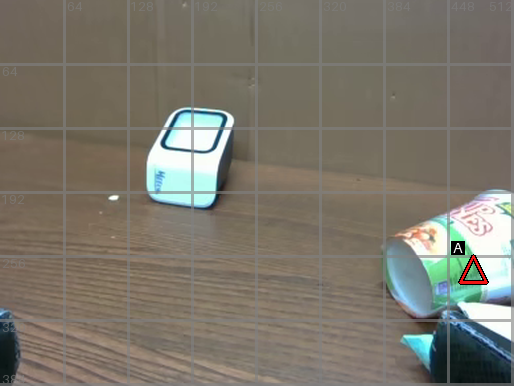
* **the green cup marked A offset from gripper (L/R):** Right 8 in.
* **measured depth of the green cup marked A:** 13 in.
